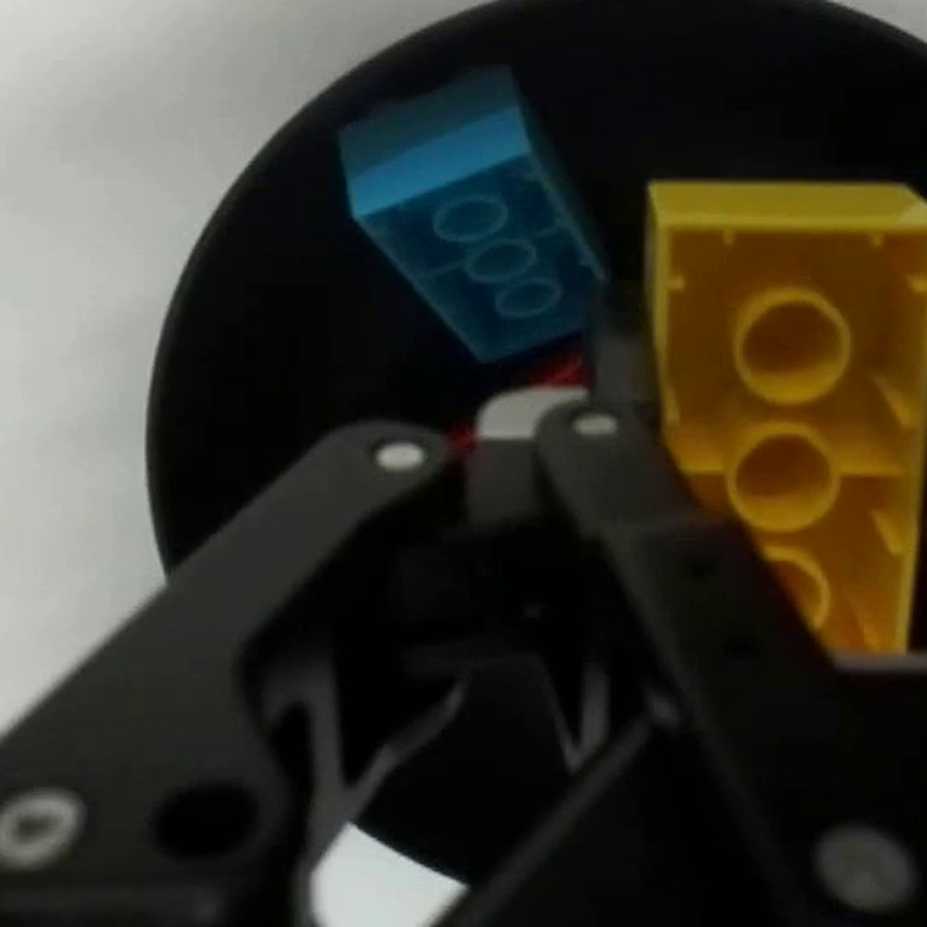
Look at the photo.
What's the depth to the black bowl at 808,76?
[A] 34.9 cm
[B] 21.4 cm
[B] 21.4 cm

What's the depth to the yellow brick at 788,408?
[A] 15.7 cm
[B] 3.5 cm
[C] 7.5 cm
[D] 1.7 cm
[A] 15.7 cm

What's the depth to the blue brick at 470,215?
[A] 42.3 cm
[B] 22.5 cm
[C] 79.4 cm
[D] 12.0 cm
[B] 22.5 cm

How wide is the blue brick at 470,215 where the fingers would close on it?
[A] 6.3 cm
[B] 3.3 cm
[B] 3.3 cm

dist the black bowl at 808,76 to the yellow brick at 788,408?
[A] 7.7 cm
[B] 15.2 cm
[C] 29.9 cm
[A] 7.7 cm

